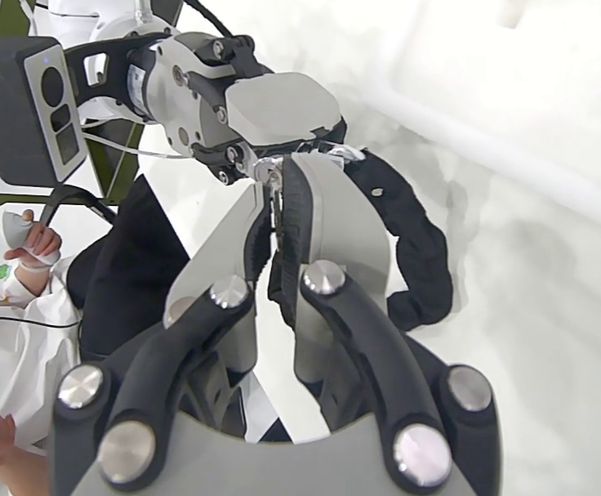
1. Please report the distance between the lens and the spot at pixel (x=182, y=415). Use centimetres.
Looks like 6.9 centimetres.
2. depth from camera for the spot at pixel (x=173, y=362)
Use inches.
3.0 inches or so.
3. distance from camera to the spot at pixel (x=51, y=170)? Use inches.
It's roughly 7.4 inches from the lens.
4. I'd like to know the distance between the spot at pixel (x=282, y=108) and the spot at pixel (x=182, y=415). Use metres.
Close to 0.154 metres.
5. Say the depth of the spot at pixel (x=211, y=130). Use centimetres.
21.6 centimetres.
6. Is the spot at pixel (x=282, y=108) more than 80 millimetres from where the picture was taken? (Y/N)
Y
